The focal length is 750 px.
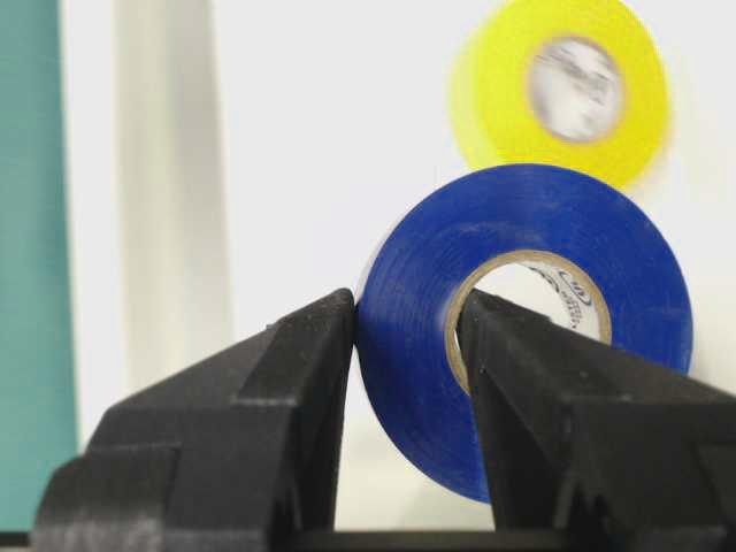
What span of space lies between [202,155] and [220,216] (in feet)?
0.063

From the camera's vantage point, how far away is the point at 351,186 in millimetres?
239

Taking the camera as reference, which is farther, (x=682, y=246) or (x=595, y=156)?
(x=682, y=246)

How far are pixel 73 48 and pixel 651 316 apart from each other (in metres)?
0.148

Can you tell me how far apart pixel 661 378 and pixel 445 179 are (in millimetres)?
165

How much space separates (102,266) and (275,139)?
77mm

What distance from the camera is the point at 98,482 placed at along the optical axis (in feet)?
0.227

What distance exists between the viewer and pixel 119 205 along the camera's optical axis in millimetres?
182

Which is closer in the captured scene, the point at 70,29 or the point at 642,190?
the point at 70,29

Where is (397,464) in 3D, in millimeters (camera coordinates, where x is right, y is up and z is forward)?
(11, -55, 233)

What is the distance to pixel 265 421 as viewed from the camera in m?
0.077

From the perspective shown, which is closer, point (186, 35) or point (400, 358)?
point (400, 358)

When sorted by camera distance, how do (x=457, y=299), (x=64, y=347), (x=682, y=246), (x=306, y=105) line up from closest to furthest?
(x=457, y=299) → (x=64, y=347) → (x=306, y=105) → (x=682, y=246)

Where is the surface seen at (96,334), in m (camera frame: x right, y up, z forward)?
(-0.063, -0.011, 0.177)

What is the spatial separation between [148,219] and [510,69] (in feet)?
0.393

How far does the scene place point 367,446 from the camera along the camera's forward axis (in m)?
0.231

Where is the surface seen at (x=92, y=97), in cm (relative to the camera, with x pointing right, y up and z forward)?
(-6.6, 4.6, 18.1)

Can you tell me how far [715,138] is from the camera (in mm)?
262

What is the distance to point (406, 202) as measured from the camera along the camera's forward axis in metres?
0.243

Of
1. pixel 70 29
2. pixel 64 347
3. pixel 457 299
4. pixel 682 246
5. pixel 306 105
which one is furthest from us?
pixel 682 246

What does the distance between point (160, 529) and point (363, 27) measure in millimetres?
211

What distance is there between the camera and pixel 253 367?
0.095 meters

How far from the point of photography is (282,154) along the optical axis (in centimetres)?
23.4
